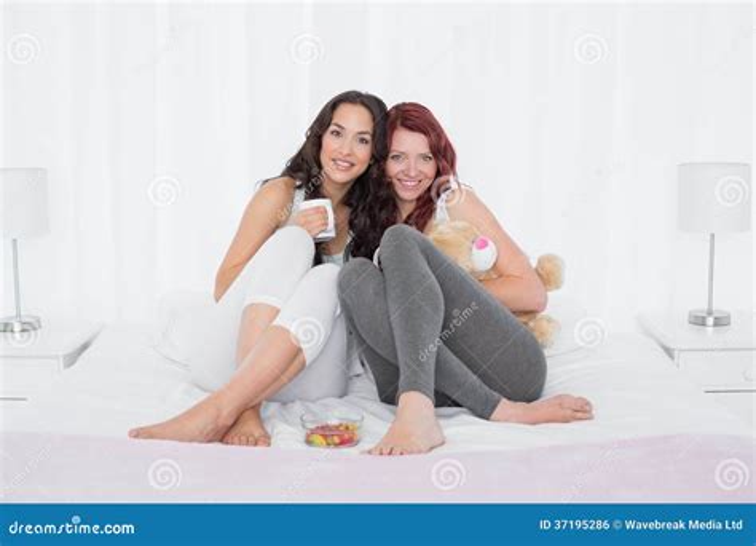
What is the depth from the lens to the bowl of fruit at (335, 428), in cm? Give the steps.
Edge pixels: (302, 426), (361, 426)
Real span across the view ≈ 10.4 cm
Apparent span = 361 - 302 = 59 px
Focal length ≈ 950 px
Depth = focal length × real span / apparent span = 950 × 10.4 / 59 = 167.5 cm
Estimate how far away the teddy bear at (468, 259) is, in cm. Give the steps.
Edge pixels: (432, 222), (554, 335)
Real span across the view ≈ 36.0 cm
Apparent span = √((554 - 432)² + (335 - 222)²) = 166 px
Depth = focal length × real span / apparent span = 950 × 36.0 / 166 = 206.0 cm
